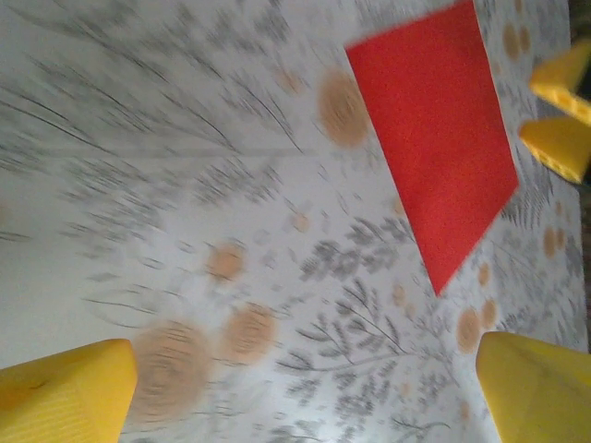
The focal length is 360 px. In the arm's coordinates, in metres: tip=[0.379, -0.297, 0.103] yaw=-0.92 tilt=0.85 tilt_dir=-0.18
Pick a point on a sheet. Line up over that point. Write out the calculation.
Sheet: pixel (438, 138)
Going straight down, the gripper lands at: (184, 313)
Offset right in the image ≈ 0.203 m
Offset up in the image ≈ 0.115 m
Image right, in the arm's axes = (cos(yaw), sin(yaw)) = (cos(-0.92), sin(-0.92)) = (0.606, -0.796)
Image up, in the arm's axes = (-sin(yaw), cos(yaw)) = (0.796, 0.606)
Move = offset right · image right + offset up · image up = 0.203 · (0.606, -0.796) + 0.115 · (0.796, 0.606) = (0.215, -0.092) m
Goal = tip + move = (0.379, -0.297) + (0.215, -0.092) = (0.594, -0.389) m
Length of the move = √(0.215² + (-0.092)²) = 0.234 m
Lined up to begin with (within 0.02 m)? 0.234 ≥ 0.02, so no
